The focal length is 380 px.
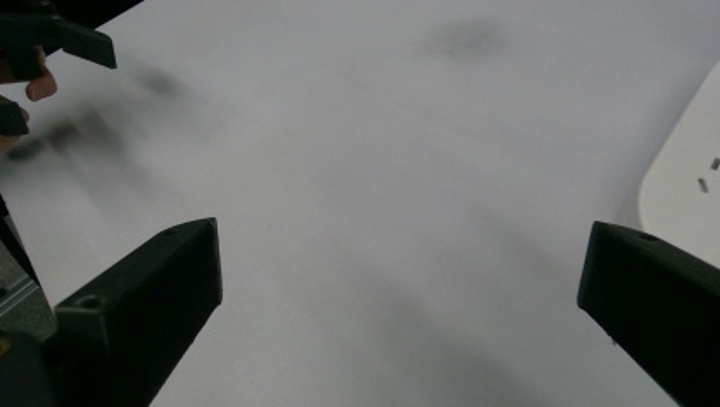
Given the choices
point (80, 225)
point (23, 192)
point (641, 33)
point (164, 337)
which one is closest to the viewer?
point (164, 337)

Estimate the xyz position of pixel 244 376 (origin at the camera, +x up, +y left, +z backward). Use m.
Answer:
(-0.088, 0.059, -0.191)

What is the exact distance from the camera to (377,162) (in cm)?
24.9

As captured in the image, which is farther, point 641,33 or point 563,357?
point 641,33

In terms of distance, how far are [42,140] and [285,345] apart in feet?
1.12

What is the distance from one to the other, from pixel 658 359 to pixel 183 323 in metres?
0.09

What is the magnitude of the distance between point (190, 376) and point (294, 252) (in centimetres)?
8.5

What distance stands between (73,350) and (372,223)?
0.17m

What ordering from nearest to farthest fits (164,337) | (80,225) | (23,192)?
(164,337) < (80,225) < (23,192)

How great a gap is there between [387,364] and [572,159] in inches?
6.11

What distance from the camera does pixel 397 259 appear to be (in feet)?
0.68

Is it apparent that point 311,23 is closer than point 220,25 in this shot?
Yes

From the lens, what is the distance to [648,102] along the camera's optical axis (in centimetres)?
22.6

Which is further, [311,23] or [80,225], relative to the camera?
[311,23]

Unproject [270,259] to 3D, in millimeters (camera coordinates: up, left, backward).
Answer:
(-34, 54, -226)

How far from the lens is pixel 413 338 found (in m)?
0.18

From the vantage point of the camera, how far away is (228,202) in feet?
0.85

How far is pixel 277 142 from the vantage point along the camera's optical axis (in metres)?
0.28

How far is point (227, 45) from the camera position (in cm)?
37.9

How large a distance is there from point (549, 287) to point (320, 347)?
0.12m

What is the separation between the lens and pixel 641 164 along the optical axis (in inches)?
8.07

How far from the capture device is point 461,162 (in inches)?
9.17

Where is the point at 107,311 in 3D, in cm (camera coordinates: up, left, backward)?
(-1.6, 3.8, -5.7)
